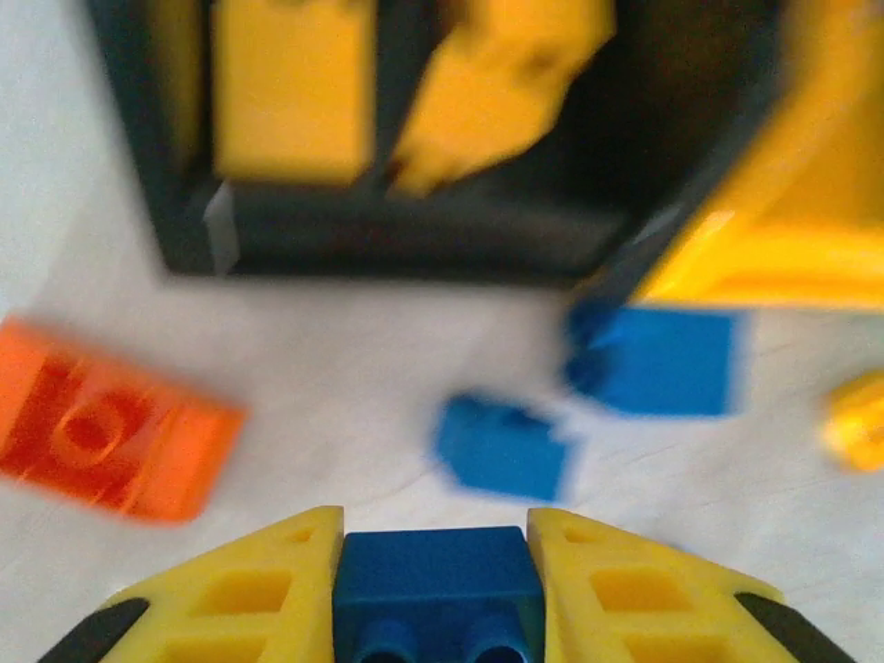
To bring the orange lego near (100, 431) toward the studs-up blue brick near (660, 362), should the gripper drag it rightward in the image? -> yes
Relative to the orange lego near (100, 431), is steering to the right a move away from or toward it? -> away from
